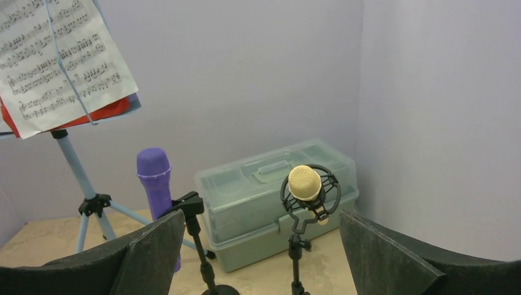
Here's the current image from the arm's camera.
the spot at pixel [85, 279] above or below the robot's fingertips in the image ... below
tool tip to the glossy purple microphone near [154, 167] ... 279 millimetres
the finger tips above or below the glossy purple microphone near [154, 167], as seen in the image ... below
